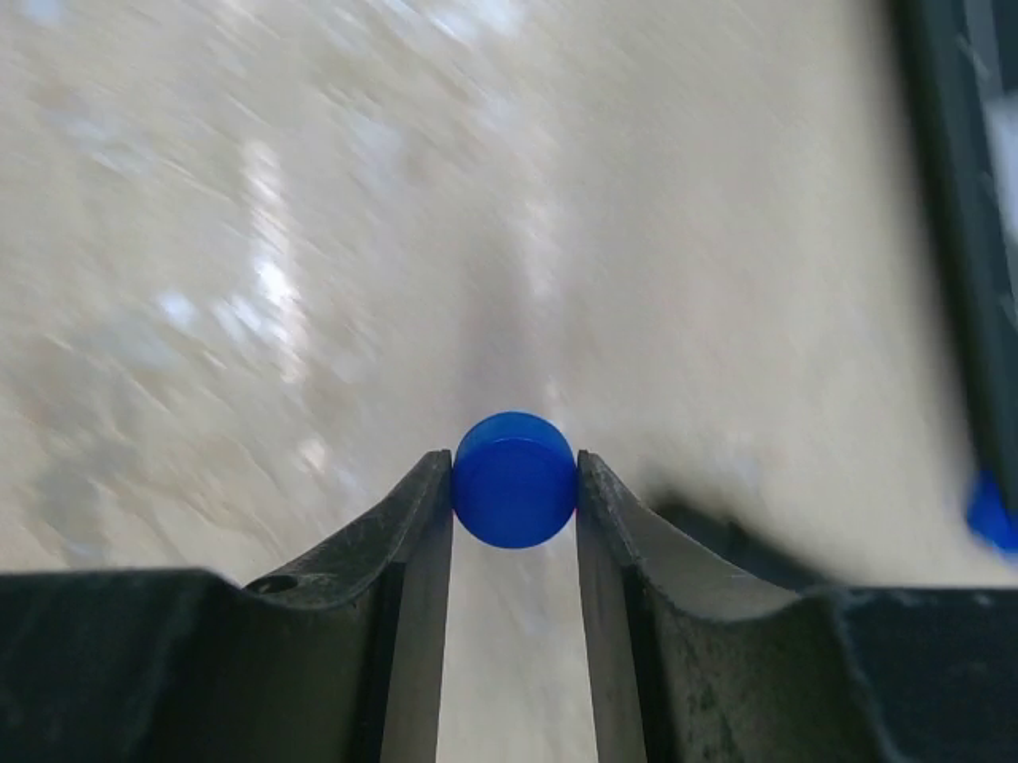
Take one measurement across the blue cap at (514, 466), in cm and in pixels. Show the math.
Real size ≈ 3.1 cm
Edges: (514, 412), (514, 547)
Apparent size = 547 − 412 = 135 px
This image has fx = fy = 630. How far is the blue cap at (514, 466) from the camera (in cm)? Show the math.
Distance = focal length × real size ÷ apparent size = 630 × 3.1 ÷ 135 = 14.5 cm
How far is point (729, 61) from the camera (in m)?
0.17
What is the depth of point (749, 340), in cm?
19.2
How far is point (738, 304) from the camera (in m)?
0.19
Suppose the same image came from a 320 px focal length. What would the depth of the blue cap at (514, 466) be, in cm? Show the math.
Distance = focal length × real size ÷ apparent size = 320 × 3.1 ÷ 135 = 7.3 cm
